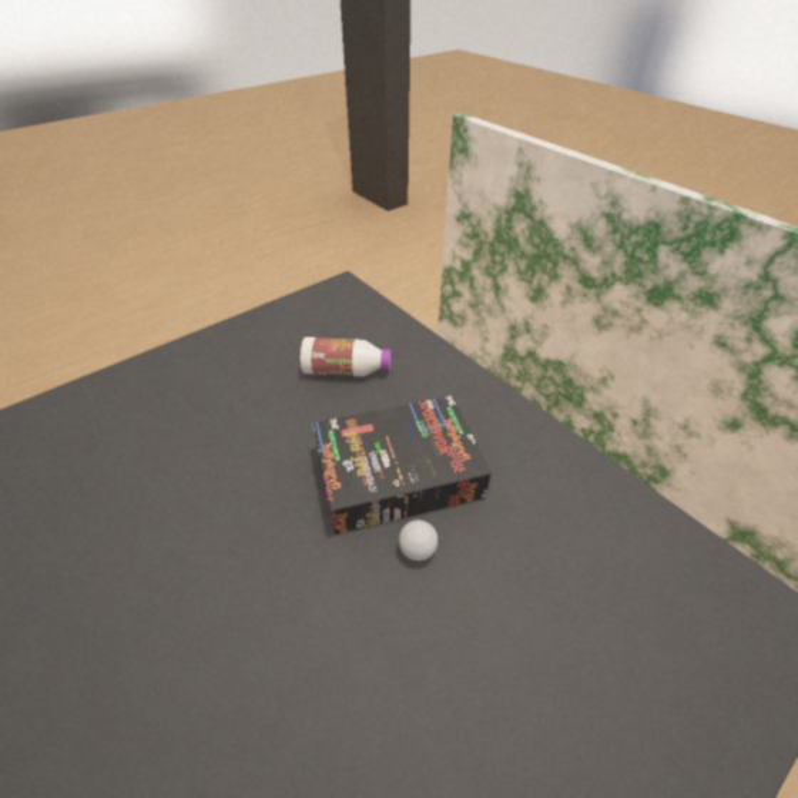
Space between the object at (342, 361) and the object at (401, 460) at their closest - 10.7 centimeters
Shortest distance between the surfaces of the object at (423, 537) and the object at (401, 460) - 2.2 centimeters
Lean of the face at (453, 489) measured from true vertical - 1°
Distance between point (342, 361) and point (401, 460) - 21.2 centimeters
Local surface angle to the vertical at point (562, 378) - 0°
